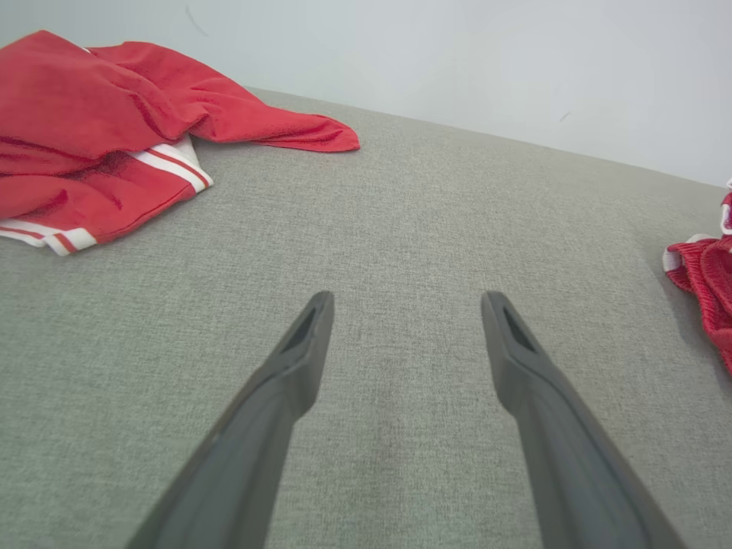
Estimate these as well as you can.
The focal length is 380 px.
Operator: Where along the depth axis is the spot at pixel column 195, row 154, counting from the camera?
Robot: around 266 mm
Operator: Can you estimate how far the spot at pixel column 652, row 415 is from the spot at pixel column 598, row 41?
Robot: around 540 mm
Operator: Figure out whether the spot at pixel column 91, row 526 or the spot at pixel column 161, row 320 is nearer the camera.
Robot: the spot at pixel column 91, row 526
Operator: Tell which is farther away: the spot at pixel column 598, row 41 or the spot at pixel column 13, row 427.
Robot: the spot at pixel column 598, row 41
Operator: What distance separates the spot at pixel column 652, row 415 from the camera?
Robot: around 182 mm
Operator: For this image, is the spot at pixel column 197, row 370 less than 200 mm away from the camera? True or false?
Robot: true
